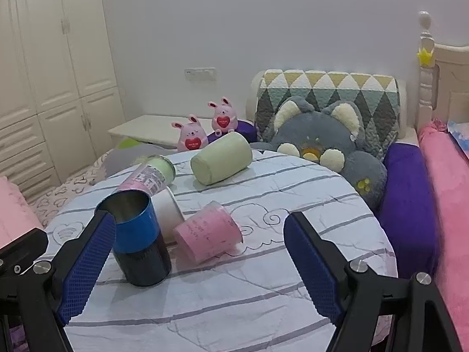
(1) When the wrist drifts left in the image from above the grey plush toy, is it going toward or away from the white paper cup located at (169, 215)?
Solution: toward
(2) To drag a cursor across this photo from the pink cup located at (208, 233) to the grey plush toy, which way would you move the mouse, right or left?
Solution: right
(3) If a depth image from this camera shows near things brighter, would the white paper cup located at (169, 215) appear darker than the grey plush toy?
Solution: no
